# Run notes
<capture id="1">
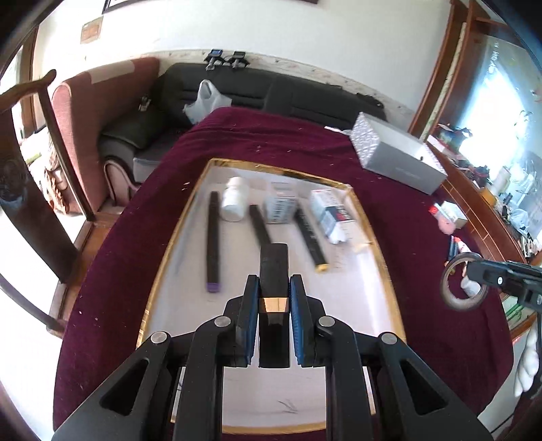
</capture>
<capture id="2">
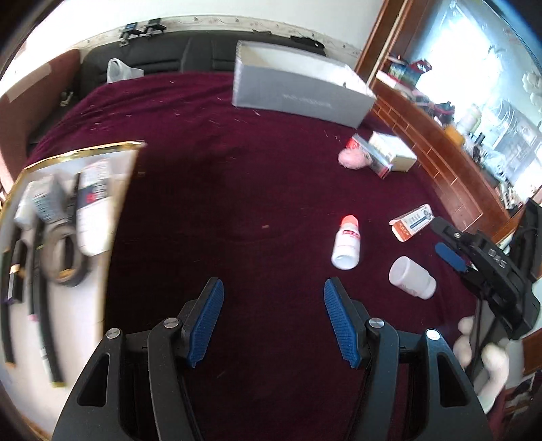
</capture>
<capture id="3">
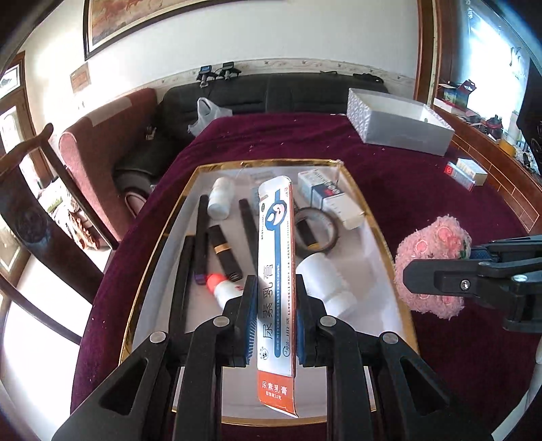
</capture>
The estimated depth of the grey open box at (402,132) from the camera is 38.8 cm.
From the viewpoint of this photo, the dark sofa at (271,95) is 117.9 cm away.
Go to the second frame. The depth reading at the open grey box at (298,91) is 31.8 cm.
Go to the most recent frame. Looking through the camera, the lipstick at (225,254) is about 20.2 cm away.
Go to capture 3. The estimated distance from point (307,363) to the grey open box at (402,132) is 52.5 cm.
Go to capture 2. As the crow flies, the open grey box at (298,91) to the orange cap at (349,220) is 26.5 cm.
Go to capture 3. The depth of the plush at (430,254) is 8.1 cm.
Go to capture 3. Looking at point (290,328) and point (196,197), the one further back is point (196,197).
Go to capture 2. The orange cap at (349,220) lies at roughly 21.7 cm from the camera.
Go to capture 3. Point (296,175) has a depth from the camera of 29.8 cm.
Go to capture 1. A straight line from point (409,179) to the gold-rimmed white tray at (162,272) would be 61.3 cm long.
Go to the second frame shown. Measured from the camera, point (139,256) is 16.0 cm away.
